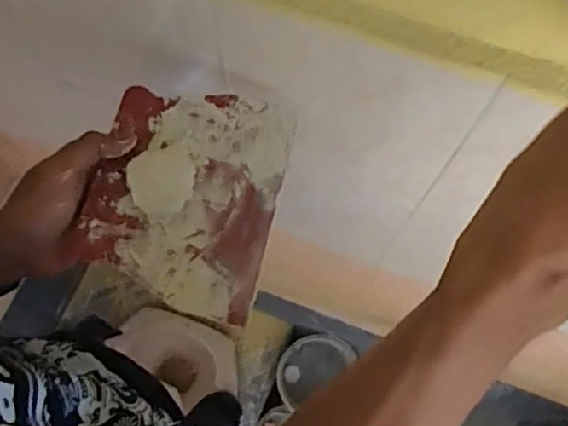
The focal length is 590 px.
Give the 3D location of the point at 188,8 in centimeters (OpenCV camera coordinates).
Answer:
(-7.0, -14.9, 43.2)

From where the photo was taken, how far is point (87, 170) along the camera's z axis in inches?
16.90

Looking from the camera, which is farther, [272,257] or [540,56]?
[272,257]

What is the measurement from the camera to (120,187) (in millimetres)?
435

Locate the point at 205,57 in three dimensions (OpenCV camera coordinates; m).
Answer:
(-0.064, -0.128, 0.488)

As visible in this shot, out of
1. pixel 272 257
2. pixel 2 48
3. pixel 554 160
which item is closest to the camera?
pixel 554 160

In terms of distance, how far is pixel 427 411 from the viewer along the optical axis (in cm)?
28.0

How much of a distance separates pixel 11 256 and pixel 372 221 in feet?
1.300

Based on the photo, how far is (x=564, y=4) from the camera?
1.034 feet

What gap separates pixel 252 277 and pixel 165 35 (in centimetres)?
21.1

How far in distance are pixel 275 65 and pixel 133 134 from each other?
4.66 inches

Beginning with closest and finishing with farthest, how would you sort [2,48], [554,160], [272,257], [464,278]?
1. [554,160]
2. [464,278]
3. [2,48]
4. [272,257]

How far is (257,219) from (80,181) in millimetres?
131

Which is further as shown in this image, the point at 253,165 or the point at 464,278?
the point at 253,165

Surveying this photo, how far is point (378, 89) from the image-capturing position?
0.427 m

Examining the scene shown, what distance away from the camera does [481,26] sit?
35.4 centimetres

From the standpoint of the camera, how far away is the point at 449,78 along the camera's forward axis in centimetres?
38.8

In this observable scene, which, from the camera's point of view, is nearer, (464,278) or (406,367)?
(464,278)

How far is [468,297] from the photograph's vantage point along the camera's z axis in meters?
0.243

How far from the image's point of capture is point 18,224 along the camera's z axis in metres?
0.415

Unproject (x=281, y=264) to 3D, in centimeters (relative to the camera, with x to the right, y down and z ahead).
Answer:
(-0.6, 9.6, 110.4)

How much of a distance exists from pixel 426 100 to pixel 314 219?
1.163 feet
